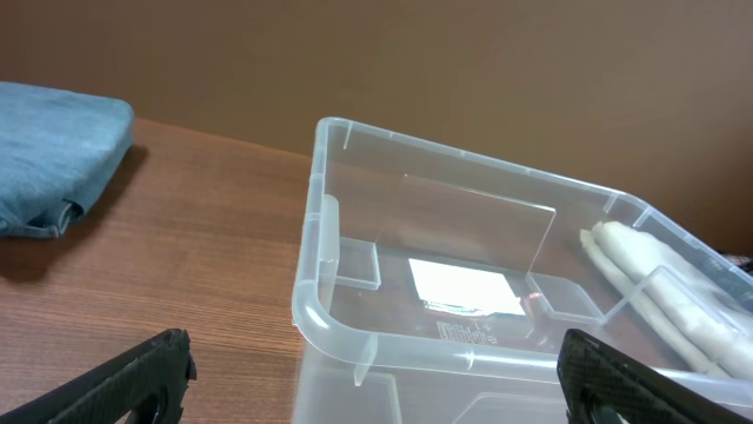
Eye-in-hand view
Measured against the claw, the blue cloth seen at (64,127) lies left.
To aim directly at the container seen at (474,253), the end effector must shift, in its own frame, down.
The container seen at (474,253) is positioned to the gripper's right.
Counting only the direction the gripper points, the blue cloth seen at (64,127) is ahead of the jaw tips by 12.1 inches.
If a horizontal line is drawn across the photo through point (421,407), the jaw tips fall above it.
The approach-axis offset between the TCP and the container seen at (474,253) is 12.7 inches.
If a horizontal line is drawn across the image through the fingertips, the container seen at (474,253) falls above it.
